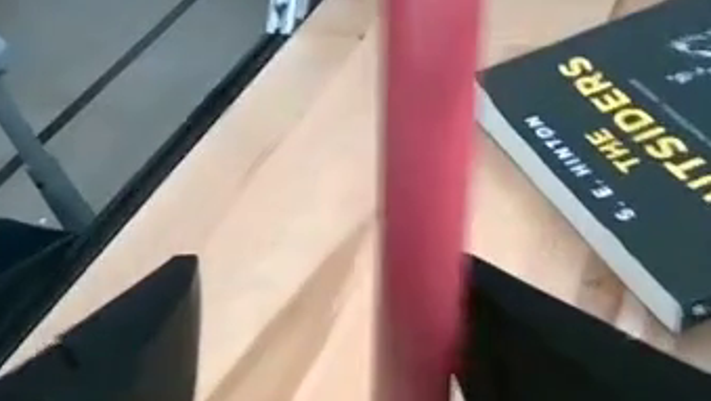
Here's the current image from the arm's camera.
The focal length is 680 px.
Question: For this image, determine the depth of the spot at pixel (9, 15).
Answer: Around 104 in.

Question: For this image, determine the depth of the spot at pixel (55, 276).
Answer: Around 13 in.

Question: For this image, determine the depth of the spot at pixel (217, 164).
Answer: Around 14 in.

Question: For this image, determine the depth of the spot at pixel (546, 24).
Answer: Around 15 in.

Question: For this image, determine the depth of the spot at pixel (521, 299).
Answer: Around 4 in.

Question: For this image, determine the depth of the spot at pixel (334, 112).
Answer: Around 15 in.

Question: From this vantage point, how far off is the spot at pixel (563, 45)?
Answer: Around 13 in.

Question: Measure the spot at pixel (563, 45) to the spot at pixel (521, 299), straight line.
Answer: Around 10 in.

